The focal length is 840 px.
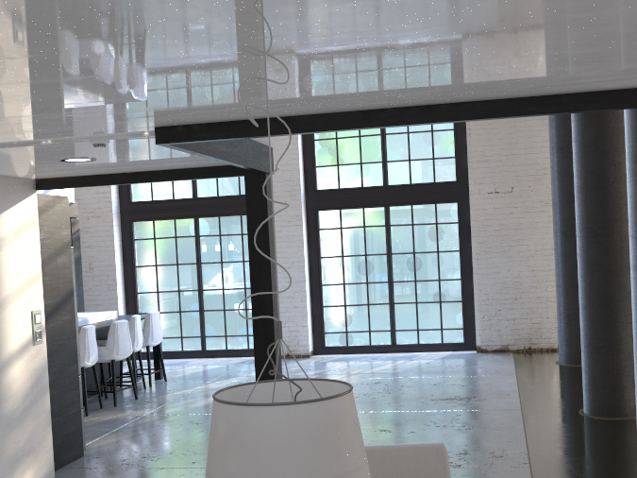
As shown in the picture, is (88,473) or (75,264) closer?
(88,473)

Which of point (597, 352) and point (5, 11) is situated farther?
point (597, 352)

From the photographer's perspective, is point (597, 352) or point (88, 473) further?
point (597, 352)

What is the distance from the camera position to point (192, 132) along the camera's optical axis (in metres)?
4.07

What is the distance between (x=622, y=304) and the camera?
730cm

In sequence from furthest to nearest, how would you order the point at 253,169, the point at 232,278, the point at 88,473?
the point at 232,278 → the point at 88,473 → the point at 253,169

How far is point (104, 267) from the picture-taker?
13.2m

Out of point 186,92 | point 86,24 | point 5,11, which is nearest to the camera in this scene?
point 5,11

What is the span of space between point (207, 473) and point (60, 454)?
5.26 metres

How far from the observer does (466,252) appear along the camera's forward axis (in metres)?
12.3

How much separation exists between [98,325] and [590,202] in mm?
5703

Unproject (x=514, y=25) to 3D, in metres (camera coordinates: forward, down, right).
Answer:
(2.46, -0.63, 0.58)

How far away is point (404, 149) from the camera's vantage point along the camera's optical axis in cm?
1253

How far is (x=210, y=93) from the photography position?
3299 mm

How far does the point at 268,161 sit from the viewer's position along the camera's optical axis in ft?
19.6

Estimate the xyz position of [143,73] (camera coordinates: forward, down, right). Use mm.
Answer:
(2883, -561, -592)

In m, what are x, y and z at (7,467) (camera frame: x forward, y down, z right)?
(5.84, 1.59, -2.17)

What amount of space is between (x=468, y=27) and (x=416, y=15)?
0.77 ft

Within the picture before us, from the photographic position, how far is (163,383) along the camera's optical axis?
10801mm

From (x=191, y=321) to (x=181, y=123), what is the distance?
948 cm

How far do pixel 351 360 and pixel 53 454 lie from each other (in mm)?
6054

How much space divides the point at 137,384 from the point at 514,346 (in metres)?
5.28

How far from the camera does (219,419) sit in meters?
1.86
